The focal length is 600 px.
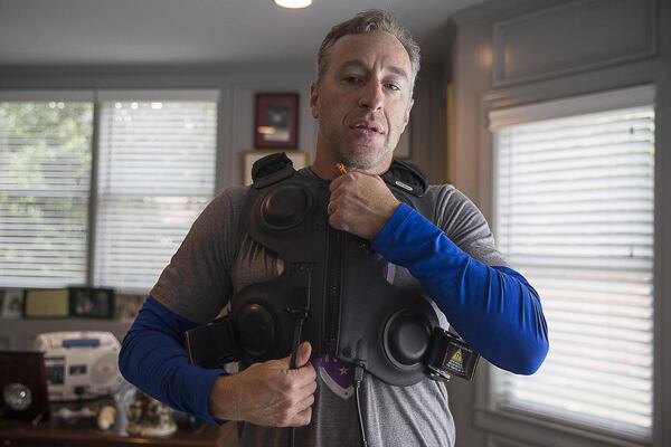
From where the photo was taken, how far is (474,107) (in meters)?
3.37

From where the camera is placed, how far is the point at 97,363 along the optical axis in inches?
108

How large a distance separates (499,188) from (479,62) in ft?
2.37

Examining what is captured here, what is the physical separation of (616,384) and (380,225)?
2188mm

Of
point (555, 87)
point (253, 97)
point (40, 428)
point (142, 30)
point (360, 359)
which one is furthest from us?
point (253, 97)

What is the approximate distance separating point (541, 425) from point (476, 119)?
5.43ft

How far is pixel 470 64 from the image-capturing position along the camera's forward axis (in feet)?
11.1

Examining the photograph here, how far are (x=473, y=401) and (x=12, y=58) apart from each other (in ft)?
13.6

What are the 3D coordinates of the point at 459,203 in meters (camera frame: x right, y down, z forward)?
(0.23, -0.04, 1.11)

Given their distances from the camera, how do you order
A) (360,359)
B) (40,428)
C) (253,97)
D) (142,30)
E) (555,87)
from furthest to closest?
(253,97), (142,30), (555,87), (40,428), (360,359)

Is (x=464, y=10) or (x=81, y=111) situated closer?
(x=464, y=10)

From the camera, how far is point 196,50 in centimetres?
419

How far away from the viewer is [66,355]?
2703mm

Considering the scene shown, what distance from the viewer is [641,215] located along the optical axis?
2.58 meters

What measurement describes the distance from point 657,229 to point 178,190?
3347 millimetres

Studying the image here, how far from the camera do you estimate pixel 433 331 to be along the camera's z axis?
1032 mm

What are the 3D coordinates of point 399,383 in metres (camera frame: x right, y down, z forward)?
(0.11, 0.27, 0.99)

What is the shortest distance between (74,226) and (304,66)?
87.0 inches

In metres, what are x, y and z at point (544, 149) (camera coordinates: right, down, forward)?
(1.05, -0.37, 3.00)

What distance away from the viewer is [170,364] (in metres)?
1.01

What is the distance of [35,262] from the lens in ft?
15.6

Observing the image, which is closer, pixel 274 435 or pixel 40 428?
pixel 274 435
